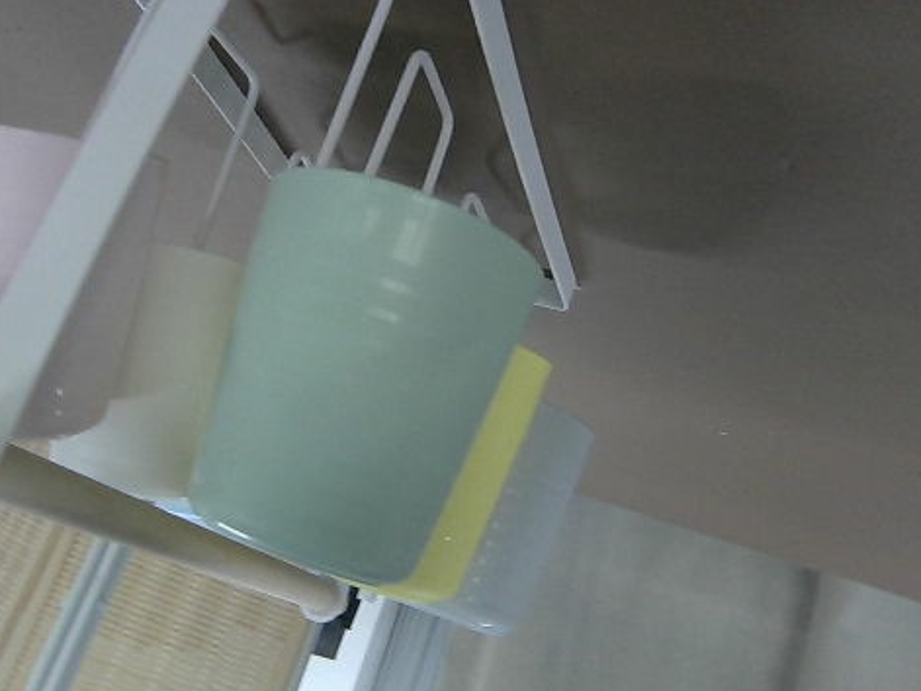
Does the green cup measure less than 3 cm from side to side? Answer yes or no. Answer: no
Tell me the distance from the viewpoint to the green cup. Answer: 19.7 cm
